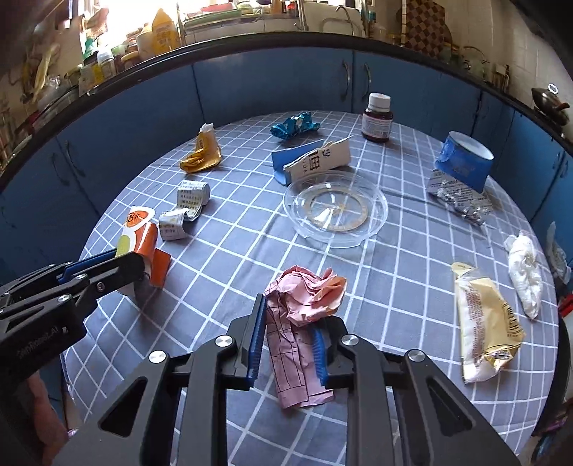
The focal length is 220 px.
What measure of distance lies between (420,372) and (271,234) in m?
0.142

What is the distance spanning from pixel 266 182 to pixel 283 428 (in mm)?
212

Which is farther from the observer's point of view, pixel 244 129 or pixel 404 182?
pixel 244 129

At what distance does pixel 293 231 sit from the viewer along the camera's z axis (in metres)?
0.176

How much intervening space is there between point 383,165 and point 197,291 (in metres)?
0.238

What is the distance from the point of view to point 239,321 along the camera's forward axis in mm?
96

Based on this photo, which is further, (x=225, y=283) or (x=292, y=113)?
(x=292, y=113)

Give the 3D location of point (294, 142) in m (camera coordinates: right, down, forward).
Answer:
(0.012, -0.139, 0.280)

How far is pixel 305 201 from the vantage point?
0.197 meters

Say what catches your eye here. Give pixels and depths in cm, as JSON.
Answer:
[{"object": "torn box", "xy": [312, 161], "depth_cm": 20.8}, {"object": "dish", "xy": [337, 210], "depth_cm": 18.8}, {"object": "yellow wrapper", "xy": [202, 154], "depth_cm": 25.6}, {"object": "melon carton", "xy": [141, 244], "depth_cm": 12.7}, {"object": "pink paper", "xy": [304, 298], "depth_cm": 10.4}, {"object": "cup", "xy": [464, 161], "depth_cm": 18.5}]

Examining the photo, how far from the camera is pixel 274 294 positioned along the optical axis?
0.116m

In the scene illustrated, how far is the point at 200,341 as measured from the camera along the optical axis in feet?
0.399

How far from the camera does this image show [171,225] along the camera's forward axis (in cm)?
17.1

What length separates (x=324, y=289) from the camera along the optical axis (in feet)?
0.320

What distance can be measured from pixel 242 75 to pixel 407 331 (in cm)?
50.6

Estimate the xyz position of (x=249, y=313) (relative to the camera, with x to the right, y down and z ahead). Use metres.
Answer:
(-0.024, 0.044, 0.134)

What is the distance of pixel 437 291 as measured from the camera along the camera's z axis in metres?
0.131

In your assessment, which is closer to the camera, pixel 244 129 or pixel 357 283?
pixel 357 283
